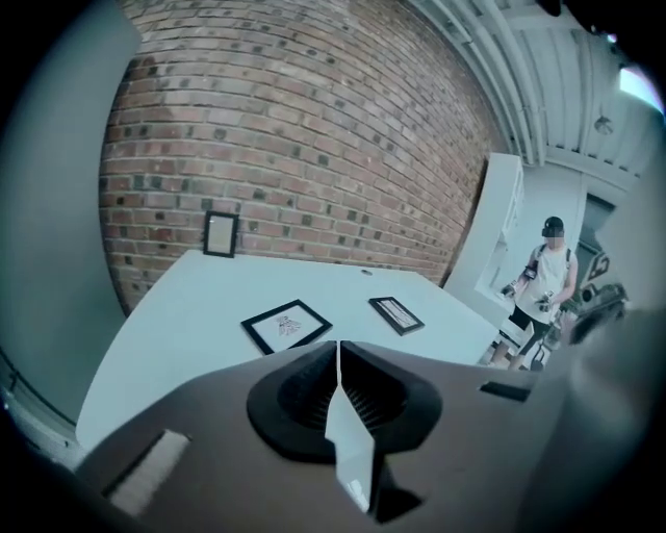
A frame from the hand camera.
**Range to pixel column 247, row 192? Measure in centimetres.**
46.3

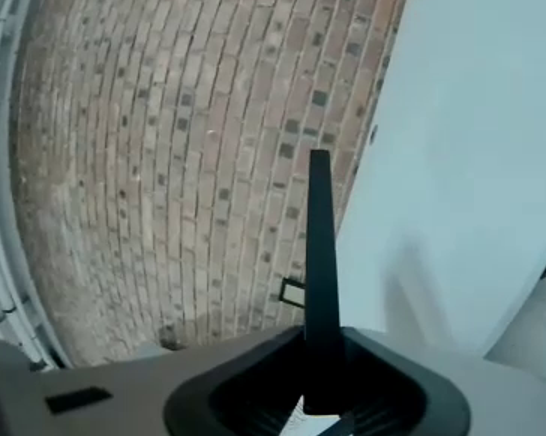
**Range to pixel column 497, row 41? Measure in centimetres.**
12.5

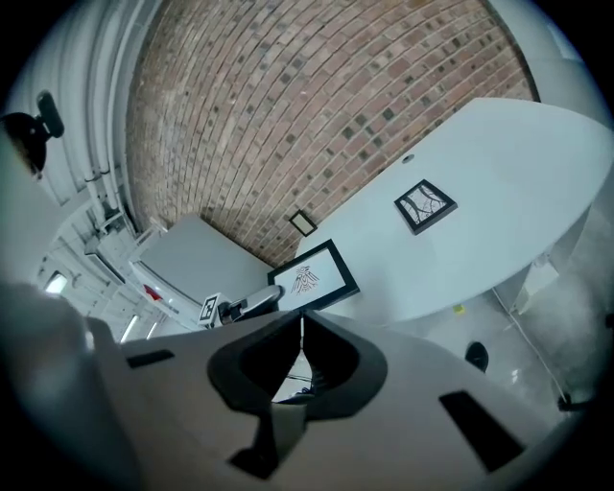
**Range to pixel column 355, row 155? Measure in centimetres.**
57.7

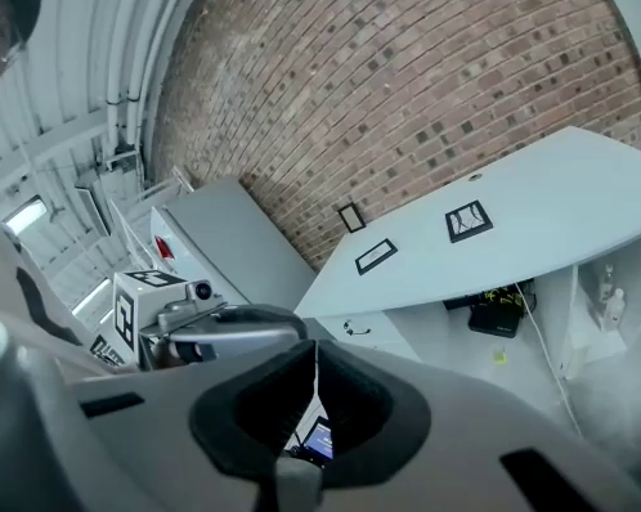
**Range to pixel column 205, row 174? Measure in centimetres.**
135.2

